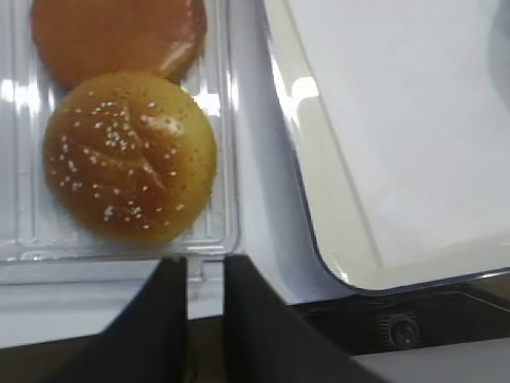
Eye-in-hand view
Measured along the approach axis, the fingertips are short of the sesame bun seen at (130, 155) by 14 centimeters.
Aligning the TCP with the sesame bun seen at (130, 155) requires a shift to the left.
